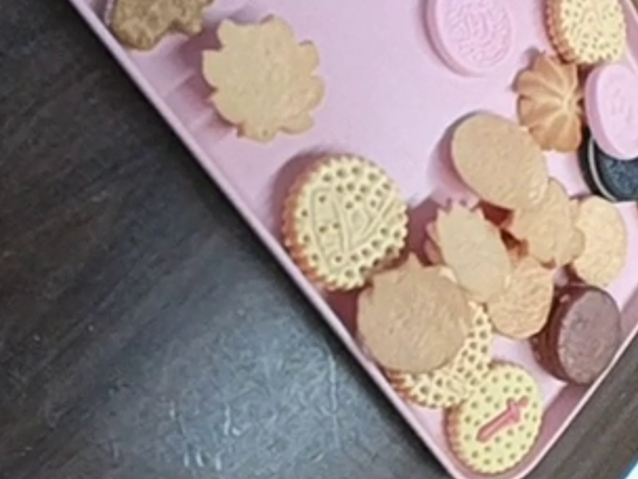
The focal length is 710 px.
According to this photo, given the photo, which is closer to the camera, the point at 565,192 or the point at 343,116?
the point at 343,116

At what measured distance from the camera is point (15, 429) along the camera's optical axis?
0.709 feet

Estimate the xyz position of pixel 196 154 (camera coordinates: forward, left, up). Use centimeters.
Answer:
(22.6, 4.0, 2.8)

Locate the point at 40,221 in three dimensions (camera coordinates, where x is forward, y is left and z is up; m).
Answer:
(0.218, 0.091, 0.006)

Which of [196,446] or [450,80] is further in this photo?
[450,80]

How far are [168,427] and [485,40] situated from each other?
0.197 meters

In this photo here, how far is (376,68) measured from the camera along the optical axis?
0.872ft

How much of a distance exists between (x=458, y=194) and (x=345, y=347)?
0.077 metres

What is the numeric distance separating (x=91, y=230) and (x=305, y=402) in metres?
0.102

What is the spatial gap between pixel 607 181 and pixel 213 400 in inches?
7.85

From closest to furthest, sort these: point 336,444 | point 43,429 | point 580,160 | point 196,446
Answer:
point 43,429 → point 196,446 → point 336,444 → point 580,160

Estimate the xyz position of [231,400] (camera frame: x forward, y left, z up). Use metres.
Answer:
(0.248, 0.031, -0.058)

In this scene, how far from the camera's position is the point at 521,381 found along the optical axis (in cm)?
29.4

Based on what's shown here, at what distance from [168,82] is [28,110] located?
1.90 inches

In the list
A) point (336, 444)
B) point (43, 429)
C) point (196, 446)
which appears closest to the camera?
point (43, 429)

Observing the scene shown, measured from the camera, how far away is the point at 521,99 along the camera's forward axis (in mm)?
296

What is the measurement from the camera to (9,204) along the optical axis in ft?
0.701

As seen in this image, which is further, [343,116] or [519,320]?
[519,320]

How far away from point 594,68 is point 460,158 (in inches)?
3.61

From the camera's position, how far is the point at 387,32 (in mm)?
267

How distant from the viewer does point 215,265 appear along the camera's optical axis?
245 millimetres

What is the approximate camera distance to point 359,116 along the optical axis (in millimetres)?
263

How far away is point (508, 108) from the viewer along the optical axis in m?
0.295
